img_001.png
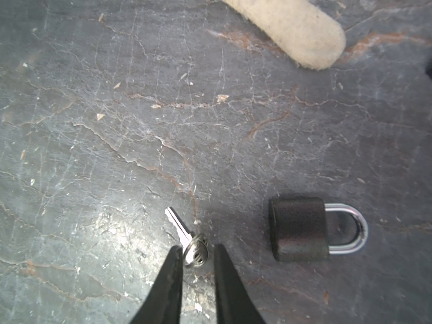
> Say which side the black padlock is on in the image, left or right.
right
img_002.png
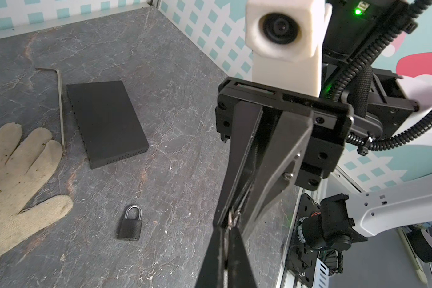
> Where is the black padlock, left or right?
left
